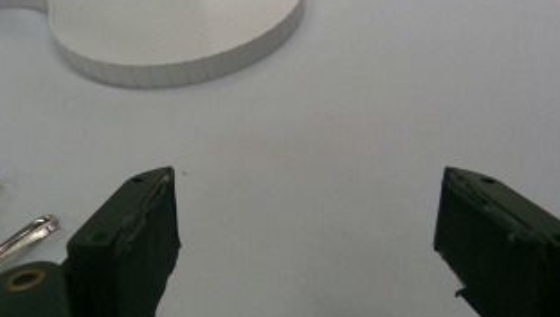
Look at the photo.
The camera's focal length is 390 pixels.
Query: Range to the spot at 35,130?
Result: 20.7 centimeters.
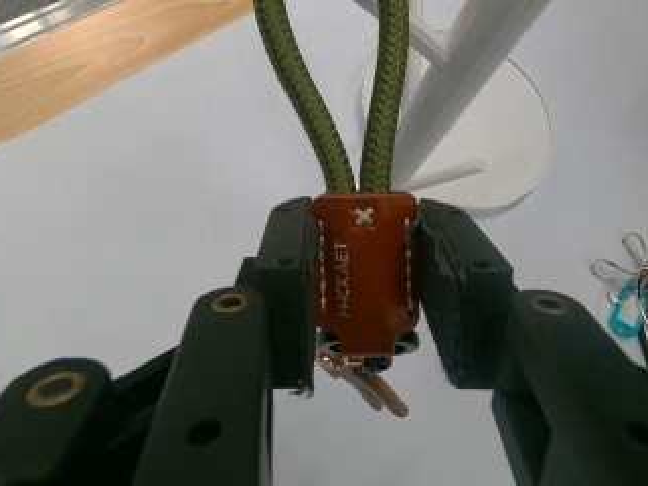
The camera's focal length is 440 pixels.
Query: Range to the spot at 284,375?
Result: 8.0 centimeters.
